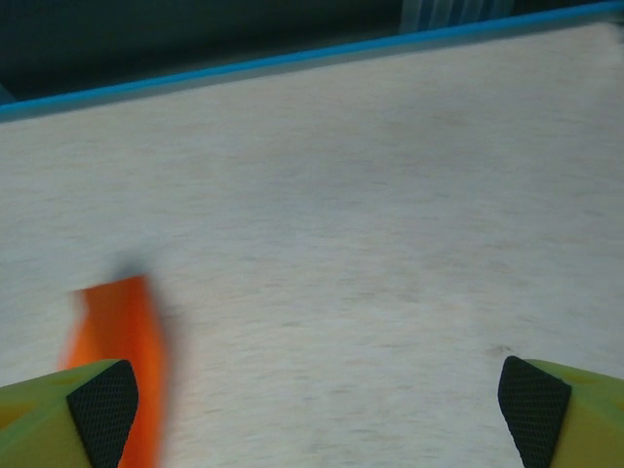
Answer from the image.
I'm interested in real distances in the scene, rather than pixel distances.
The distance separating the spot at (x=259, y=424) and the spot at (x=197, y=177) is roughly 24.2 centimetres.
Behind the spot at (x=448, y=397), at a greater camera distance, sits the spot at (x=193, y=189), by 9.3 centimetres.
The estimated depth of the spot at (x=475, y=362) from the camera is 30.2 centimetres.
